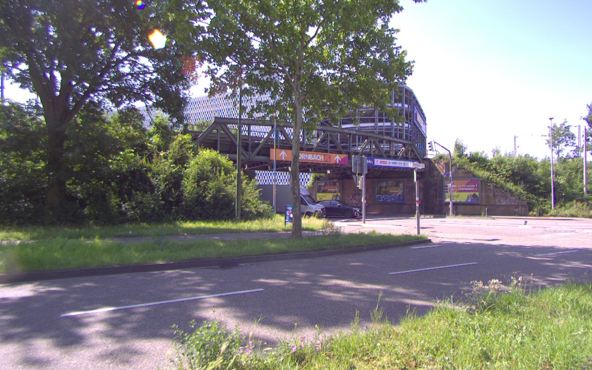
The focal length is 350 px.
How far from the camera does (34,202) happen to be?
16975 millimetres

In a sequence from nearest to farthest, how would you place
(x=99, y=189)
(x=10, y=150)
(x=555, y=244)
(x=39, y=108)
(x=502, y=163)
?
1. (x=555, y=244)
2. (x=10, y=150)
3. (x=39, y=108)
4. (x=99, y=189)
5. (x=502, y=163)

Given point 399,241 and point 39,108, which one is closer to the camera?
point 399,241

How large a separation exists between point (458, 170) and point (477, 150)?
8.49 metres

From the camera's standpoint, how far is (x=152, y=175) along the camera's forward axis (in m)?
22.1

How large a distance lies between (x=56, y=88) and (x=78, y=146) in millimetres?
4879

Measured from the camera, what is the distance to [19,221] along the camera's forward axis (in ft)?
54.0

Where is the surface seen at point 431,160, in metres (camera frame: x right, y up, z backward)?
(16.64, 2.92, -43.19)

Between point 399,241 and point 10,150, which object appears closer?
point 399,241

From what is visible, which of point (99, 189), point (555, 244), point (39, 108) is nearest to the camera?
point (555, 244)

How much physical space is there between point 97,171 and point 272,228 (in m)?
9.69

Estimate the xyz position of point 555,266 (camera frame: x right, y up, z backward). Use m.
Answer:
(6.05, -1.82, -8.16)

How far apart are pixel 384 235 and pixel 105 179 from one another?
1602 centimetres

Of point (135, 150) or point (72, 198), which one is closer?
point (72, 198)

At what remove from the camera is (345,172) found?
4840 cm

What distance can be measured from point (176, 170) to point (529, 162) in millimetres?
42964

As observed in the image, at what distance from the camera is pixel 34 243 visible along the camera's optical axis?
9203mm

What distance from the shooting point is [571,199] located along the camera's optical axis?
37.9 m

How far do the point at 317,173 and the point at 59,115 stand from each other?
34832 mm

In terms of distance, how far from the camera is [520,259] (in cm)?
910

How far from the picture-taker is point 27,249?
849cm

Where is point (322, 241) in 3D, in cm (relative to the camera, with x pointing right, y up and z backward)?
(85, -175, -1120)

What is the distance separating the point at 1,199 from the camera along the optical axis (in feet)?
56.8
